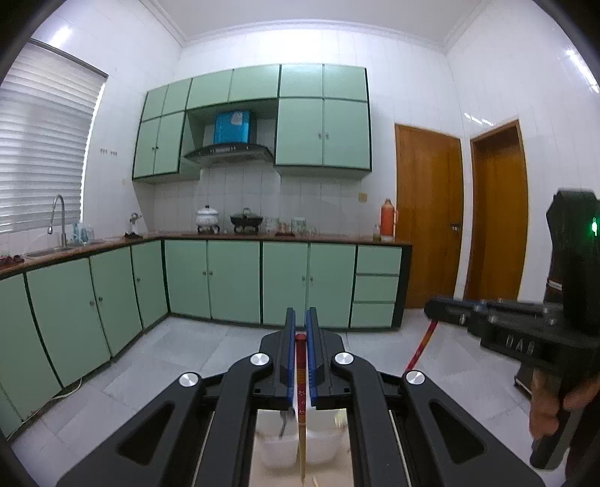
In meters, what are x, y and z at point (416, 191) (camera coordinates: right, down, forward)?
(1.220, -0.656, 2.121)

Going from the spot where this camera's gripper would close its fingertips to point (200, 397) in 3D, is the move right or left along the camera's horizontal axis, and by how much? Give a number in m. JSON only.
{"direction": "left", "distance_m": 0.034}

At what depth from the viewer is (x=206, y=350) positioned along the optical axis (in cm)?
147.4

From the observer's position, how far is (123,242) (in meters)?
1.321

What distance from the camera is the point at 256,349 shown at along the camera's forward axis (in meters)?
1.555

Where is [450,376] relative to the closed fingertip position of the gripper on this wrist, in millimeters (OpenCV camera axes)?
(1007, 779, 1002)

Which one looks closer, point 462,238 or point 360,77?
point 360,77

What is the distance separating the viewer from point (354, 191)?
85.33 inches

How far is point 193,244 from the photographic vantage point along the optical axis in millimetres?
1787

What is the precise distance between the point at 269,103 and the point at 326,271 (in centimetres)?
154.8

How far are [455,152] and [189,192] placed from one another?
305.7 centimetres

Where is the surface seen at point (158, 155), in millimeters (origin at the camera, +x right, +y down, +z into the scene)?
(-1370, -960, 1767)

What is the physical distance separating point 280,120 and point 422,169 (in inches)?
60.11

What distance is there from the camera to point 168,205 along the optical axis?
2287 mm

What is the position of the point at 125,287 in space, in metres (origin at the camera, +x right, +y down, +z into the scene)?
(-1.258, 0.234, 1.300)

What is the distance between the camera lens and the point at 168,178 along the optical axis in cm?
198.8

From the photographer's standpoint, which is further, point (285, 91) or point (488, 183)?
point (488, 183)

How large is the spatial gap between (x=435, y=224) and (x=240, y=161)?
215.1 cm

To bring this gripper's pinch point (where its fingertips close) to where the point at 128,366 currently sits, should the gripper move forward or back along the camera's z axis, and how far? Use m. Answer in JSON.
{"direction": "forward", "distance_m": 0.937}

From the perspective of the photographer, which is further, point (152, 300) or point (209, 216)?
point (209, 216)

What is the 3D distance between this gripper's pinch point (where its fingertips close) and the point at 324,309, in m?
1.739

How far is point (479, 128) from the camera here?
172.6 centimetres

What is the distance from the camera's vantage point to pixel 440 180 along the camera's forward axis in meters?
2.077

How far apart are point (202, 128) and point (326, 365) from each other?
2663mm

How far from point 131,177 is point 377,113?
2661 millimetres
